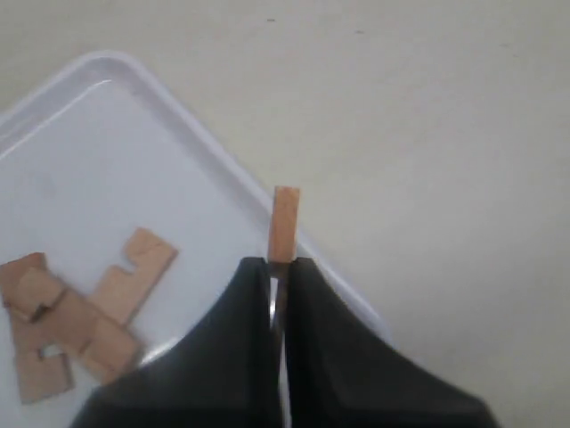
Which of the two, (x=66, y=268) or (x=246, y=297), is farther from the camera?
(x=66, y=268)

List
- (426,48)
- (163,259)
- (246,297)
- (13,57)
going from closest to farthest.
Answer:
(246,297), (163,259), (426,48), (13,57)

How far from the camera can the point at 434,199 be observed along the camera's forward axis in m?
0.251

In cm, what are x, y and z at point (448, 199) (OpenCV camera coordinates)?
(9.4, 0.3, 25.0)

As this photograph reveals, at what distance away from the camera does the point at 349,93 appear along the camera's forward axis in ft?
0.907

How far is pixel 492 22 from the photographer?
0.283m

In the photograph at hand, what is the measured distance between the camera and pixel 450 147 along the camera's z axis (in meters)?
0.259

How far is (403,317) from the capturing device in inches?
9.17

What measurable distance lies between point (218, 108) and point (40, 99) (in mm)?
117

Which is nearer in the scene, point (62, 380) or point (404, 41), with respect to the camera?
point (62, 380)

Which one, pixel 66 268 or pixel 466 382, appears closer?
pixel 466 382

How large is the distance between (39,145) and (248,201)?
14.1cm

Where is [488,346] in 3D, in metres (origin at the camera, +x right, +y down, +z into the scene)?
(0.105, 0.078, 0.226)

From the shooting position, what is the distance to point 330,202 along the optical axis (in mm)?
255

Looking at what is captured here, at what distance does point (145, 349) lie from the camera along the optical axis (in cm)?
23.7

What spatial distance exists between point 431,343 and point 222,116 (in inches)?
7.02

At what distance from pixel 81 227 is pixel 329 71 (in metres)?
0.180

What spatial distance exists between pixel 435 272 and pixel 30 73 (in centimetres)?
28.9

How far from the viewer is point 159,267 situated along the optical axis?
0.246m

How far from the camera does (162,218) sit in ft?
0.849

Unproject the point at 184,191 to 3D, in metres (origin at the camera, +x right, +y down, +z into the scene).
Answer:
(-0.059, -0.002, 0.263)

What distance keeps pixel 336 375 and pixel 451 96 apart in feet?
0.797

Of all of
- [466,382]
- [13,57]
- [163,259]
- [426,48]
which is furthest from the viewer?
[13,57]
